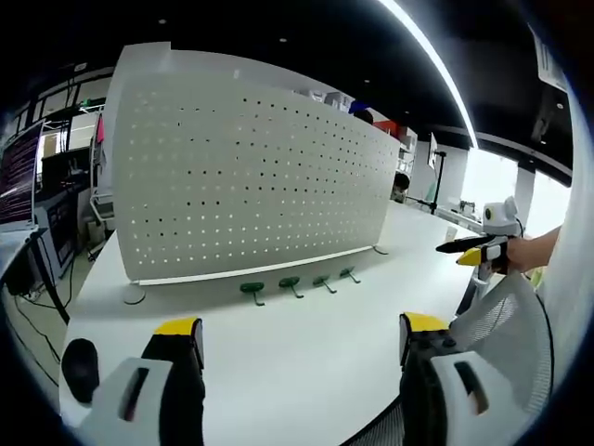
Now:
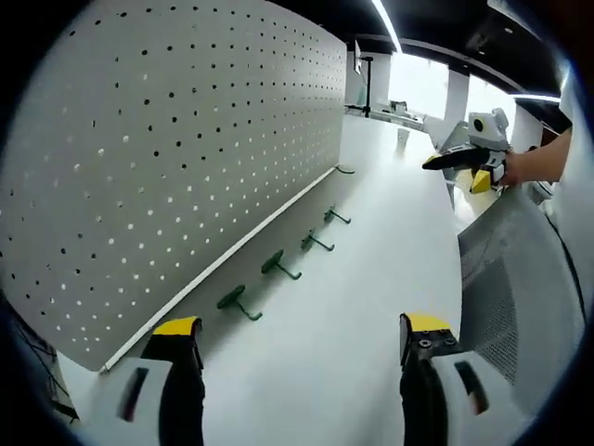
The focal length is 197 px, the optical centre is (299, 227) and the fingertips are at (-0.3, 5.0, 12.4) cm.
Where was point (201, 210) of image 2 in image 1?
[247, 232]
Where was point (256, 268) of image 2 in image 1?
[275, 281]
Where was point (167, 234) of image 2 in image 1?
[220, 234]
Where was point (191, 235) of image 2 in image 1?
[234, 244]
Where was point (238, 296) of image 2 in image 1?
[256, 290]
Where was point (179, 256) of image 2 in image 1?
[221, 252]
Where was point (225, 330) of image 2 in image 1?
[236, 303]
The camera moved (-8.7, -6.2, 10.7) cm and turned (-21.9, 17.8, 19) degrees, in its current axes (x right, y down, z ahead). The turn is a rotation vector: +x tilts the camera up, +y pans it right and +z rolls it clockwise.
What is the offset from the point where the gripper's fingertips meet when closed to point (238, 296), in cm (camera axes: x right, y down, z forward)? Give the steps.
Same point in image 1: (256, 290)
Lens distortion: small
Corrected for the turn = (256, 290) rotated by (21.9, -17.8, -19) degrees = (203, 237)
Shift in y = 237 - 296 = -59 px
Pixels from centre = 237 - 227 = 10 px
Depth = (focal length * move down - pixels from centre * move ahead) / shift = (197 * (-6.2) - 10 * 10.7) / (-59) = (-1221.4 - 107) / (-59) = -1328.4 / (-59) = 22.5 cm
Right of the camera ~ -7.6 cm
Down from the camera ~ 8.6 cm
Offset = (right, down, depth) - fingertips = (-7.6, 8.6, 22.5) - (-0.3, 5.0, 12.4) = (-7.3, 3.6, 10.1) cm
Between the fingers? no
